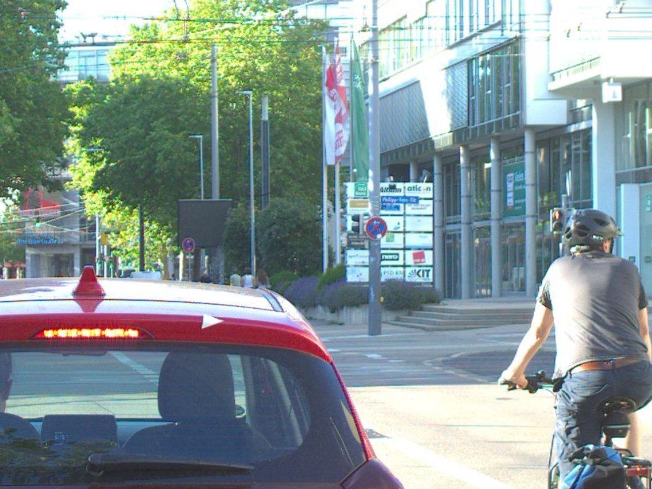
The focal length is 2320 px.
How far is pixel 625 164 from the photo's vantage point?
76.0 meters

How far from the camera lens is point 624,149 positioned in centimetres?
7603

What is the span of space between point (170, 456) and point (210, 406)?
0.52 ft

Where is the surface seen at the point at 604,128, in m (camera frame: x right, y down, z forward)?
(9.52, -3.94, 79.88)

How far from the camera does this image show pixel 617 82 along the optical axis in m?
72.5

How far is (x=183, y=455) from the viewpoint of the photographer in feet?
16.7

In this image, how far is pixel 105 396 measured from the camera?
5.25 metres

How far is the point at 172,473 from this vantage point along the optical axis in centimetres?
519

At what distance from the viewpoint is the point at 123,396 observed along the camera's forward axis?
5276 mm

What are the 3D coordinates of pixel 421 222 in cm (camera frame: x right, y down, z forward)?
(282, -64, 6902)

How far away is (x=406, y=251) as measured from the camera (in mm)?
68966

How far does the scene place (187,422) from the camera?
5212 millimetres

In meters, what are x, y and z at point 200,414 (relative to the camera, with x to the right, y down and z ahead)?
(-0.34, 0.46, 6.29)
